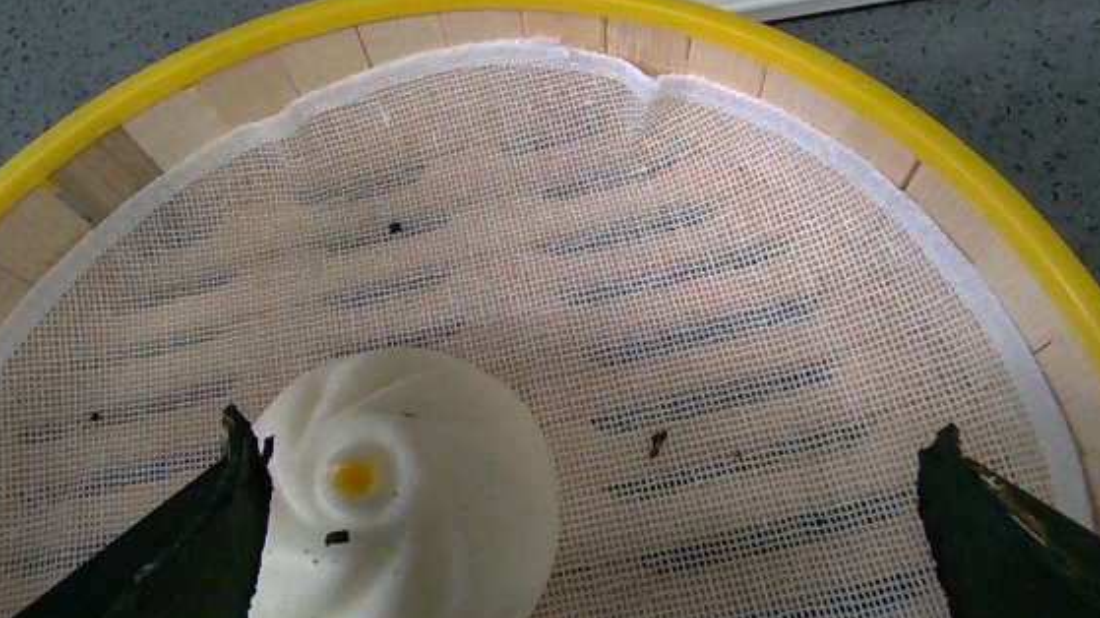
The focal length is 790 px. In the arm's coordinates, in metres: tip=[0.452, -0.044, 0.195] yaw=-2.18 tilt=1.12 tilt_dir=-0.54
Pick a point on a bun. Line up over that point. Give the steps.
Bun: at (402, 520)
Going straight down, the gripper lands at: (595, 567)
Gap right in the picture ≈ -0.026 m
Gap up in the picture ≈ -0.002 m
Picture right, in the arm's axes = (cos(yaw), sin(yaw)) = (cos(-2.18), sin(-2.18)) = (-0.572, -0.820)
Picture up, in the arm's axes = (-sin(yaw), cos(yaw)) = (0.820, -0.572)
Move = gap right * picture right + gap up * picture up = -0.026 * (-0.572, -0.820) + (-0.002) * (0.820, -0.572) = (0.013, 0.022) m
Goal = tip + move = (0.452, -0.044) + (0.013, 0.022) = (0.465, -0.022) m
Distance to move = sqrt(0.013^2 + 0.022^2) = 0.026 m
Lined up to begin with (within 0.02 m)? 0.026 >= 0.02, so no
